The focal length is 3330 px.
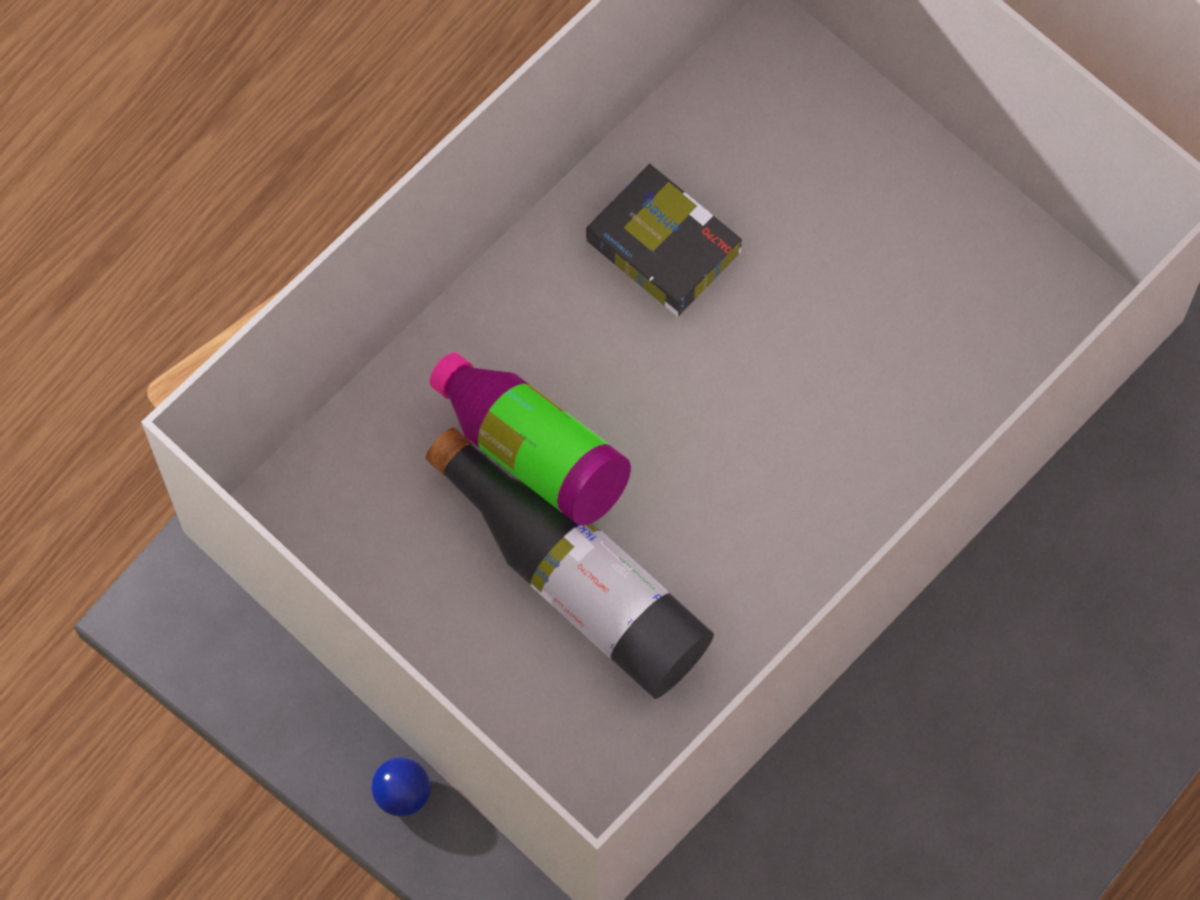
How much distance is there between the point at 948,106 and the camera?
7.833ft

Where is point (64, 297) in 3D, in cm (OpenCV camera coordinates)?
(-50.1, -14.3, 311.9)

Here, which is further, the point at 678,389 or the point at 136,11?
the point at 136,11

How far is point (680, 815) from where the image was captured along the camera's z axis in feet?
7.12

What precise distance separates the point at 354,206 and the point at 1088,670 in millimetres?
1104

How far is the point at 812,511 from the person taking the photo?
7.608 ft

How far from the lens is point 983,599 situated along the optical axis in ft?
7.54

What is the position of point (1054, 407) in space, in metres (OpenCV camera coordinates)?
(0.299, -0.028, 2.194)

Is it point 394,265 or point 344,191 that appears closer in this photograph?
point 394,265

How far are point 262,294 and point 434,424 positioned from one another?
81.2cm

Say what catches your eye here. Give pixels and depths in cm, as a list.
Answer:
- ball (401,786): 221.6 cm
- box (663,240): 236.2 cm

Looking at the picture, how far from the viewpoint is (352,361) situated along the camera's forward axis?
91.73 inches

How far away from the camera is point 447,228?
2.29 meters

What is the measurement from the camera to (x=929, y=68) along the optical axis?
2364 millimetres

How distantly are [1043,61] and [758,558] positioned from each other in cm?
39.2

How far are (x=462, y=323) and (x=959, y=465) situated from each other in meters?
0.36

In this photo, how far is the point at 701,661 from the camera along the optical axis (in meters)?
2.28
